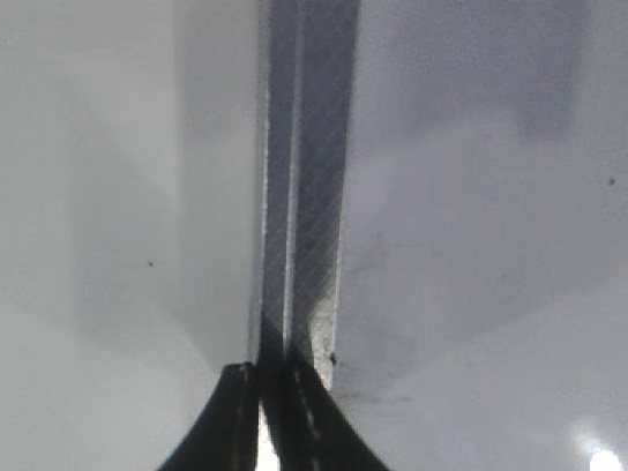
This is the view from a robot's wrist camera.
> How far forward along the gripper's pointing direction does the frame rail at 312,173 sit relative to the gripper's fingertips? A rough figure will do.
1 cm
> which direction should the robot hand go, and how much, to face the frame rail at 312,173 straight on
A rough figure will do.
1 cm right and 5 cm up
